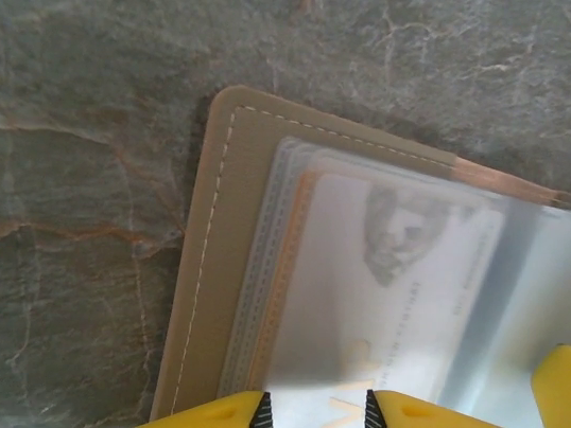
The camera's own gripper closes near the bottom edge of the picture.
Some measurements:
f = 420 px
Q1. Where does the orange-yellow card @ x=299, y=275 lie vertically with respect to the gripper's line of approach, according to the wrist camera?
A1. To bring the jaws onto the orange-yellow card @ x=299, y=275 vertically in the wrist view, the gripper should travel 1 inch up.

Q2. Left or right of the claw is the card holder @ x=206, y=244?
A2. In the photo, the card holder @ x=206, y=244 is found to the left of the gripper.

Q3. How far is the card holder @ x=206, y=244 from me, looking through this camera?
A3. The camera is separated from the card holder @ x=206, y=244 by 3 inches.

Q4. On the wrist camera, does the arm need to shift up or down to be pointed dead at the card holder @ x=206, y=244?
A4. Going by the hand-eye camera, the hand must shift toward the card holder @ x=206, y=244 up.

